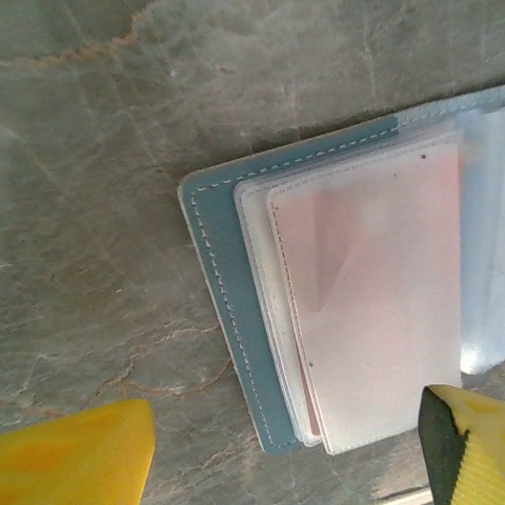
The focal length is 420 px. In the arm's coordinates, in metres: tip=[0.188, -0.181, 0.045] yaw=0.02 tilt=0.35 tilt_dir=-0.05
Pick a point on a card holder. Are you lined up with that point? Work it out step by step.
Card holder: pixel (217, 284)
Going straight down, the gripper lands at: (248, 326)
Error right in the picture: about -0.007 m
Error up in the picture: about 0.014 m
Picture right, in the arm's axes = (cos(yaw), sin(yaw)) = (cos(0.02), sin(0.02)) = (1.000, 0.020)
Picture up, in the arm's axes = (-sin(yaw), cos(yaw)) = (-0.020, 1.000)
Move = error right * picture right + error up * picture up = -0.007 * (1.000, 0.020) + 0.014 * (-0.020, 1.000) = (-0.007, 0.014) m
New position = tip + move = (0.188, -0.181) + (-0.007, 0.014) = (0.181, -0.167) m
Distance to move = sqrt((-0.007)^2 + 0.014^2) = 0.016 m
Lined up (within 0.02 m)? 0.016 < 0.02, so yes
